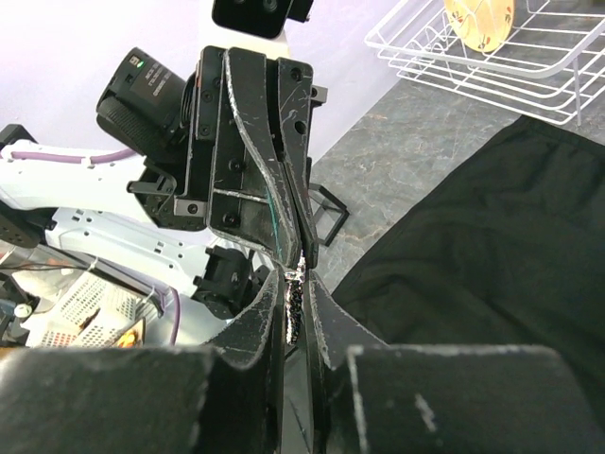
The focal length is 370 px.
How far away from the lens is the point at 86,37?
59.9 centimetres

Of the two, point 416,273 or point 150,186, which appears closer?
point 150,186

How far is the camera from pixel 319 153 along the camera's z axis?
0.821 meters

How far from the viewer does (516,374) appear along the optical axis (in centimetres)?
3.2

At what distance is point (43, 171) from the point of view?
1.221 feet

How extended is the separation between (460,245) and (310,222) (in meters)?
0.340

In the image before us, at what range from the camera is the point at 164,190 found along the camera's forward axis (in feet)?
1.066

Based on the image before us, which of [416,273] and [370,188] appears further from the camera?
[370,188]

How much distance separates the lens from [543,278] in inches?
14.28

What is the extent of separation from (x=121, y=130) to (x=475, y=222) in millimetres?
391

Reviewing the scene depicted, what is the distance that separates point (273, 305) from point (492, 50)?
2.140 ft

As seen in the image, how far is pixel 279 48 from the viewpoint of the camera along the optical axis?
222 mm

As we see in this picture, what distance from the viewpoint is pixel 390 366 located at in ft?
0.129

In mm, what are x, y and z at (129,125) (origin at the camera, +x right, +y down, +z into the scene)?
(-119, -71, 254)

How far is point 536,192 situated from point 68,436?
48.5 cm

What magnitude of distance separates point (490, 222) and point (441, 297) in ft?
0.350

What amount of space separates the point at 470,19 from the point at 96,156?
602 mm

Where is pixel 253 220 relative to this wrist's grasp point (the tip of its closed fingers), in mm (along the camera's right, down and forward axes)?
(-22, -24, 40)

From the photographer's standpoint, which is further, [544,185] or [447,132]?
[447,132]

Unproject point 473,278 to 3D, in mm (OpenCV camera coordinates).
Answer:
(191, 56, 408)

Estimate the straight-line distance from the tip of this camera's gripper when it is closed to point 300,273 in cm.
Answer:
0.5

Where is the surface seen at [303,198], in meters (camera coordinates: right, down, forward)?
(0.001, -0.013, 0.165)

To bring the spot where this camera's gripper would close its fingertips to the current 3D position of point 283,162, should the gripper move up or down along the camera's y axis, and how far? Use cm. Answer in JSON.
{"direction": "up", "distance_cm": 5.2}

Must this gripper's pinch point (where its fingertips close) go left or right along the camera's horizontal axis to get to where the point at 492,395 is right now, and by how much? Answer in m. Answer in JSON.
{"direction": "right", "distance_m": 0.018}

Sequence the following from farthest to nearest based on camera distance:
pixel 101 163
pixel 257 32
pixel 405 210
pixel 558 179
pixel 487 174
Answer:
pixel 405 210 > pixel 487 174 > pixel 558 179 > pixel 101 163 > pixel 257 32

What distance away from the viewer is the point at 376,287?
486mm

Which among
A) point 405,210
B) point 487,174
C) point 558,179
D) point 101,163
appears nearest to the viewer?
point 101,163
